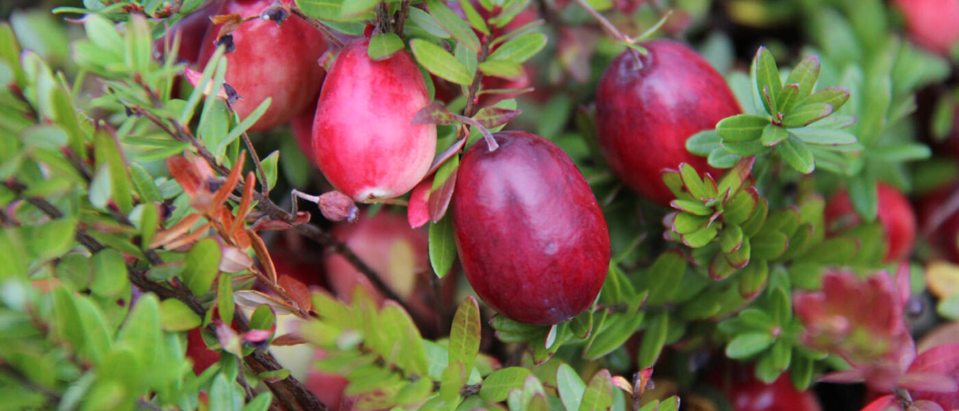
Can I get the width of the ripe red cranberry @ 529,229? Approx. 1.4 cm
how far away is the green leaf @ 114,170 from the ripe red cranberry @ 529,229 Approx. 3.6 cm
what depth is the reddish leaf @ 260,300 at Approx. 8.0 cm
